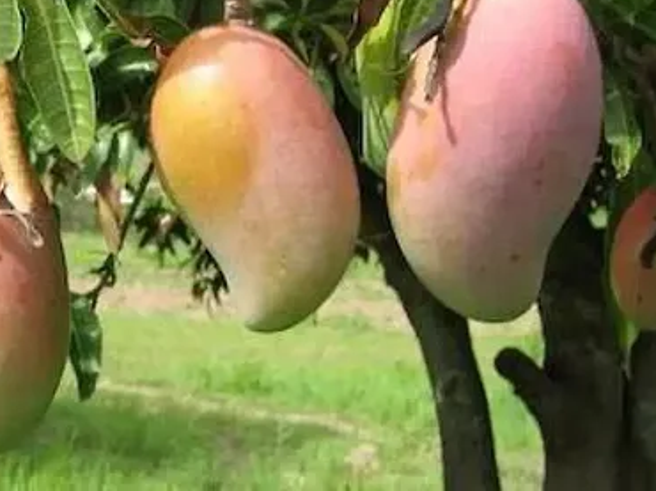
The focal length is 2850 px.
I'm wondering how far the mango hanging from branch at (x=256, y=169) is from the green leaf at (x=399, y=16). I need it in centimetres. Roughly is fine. around 9 cm
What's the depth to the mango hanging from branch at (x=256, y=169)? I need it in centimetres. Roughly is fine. around 100 cm
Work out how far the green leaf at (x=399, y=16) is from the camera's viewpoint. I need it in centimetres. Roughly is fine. around 105 cm
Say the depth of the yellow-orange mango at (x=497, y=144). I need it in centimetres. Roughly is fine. around 97 cm
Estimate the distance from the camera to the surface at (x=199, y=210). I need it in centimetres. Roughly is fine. around 101 cm
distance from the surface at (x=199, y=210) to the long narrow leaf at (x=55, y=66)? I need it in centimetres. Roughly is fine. around 13 cm
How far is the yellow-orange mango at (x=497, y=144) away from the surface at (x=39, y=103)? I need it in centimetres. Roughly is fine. around 22 cm
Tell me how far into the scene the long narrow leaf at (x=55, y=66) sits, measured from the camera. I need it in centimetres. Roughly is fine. around 112 cm
